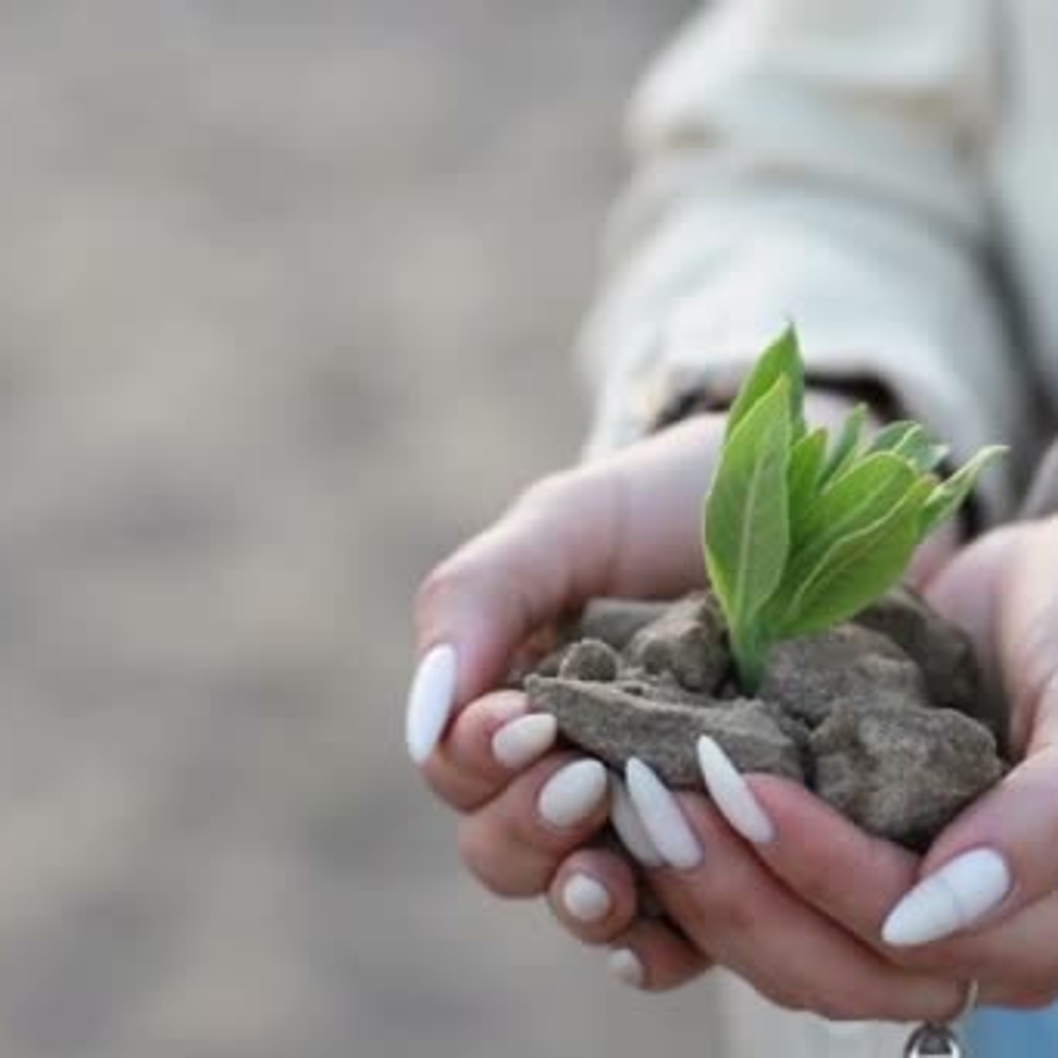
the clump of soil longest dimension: 84 mm.
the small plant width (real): 53 mm.
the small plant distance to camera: 758 mm.
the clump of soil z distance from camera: 752 mm.
